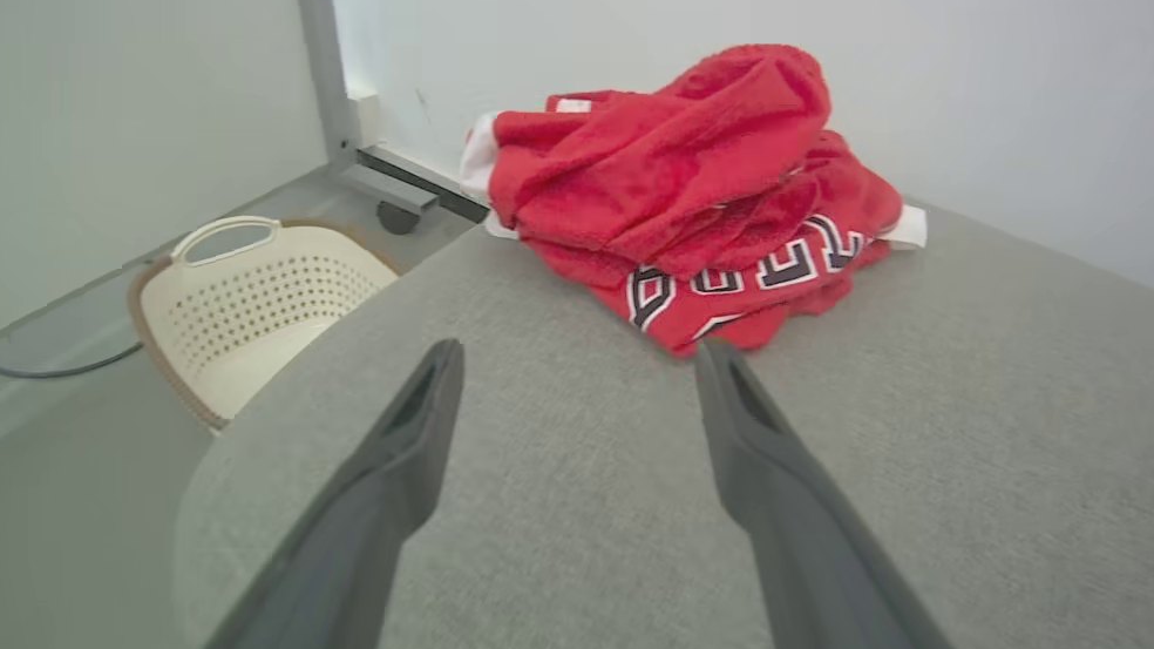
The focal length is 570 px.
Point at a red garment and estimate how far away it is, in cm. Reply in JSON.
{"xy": [684, 194], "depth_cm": 26.5}
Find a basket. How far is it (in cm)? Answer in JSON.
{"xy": [230, 311], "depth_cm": 67.4}
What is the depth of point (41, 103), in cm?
55.5
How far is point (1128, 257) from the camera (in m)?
0.537
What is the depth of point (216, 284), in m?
0.657
